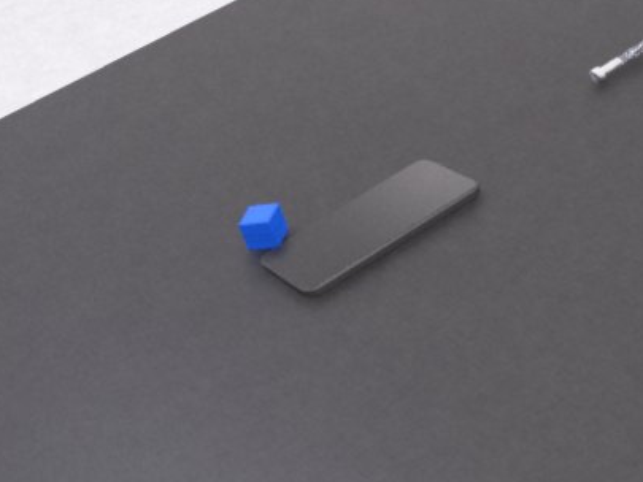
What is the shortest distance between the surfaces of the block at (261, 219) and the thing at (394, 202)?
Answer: 7 mm
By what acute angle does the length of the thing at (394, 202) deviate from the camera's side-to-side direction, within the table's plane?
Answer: 32 deg
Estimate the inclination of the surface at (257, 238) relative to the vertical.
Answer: 0 deg
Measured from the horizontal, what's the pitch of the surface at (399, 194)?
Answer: 0 deg
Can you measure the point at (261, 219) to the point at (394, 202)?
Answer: 99 mm
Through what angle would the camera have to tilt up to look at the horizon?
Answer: 30 deg
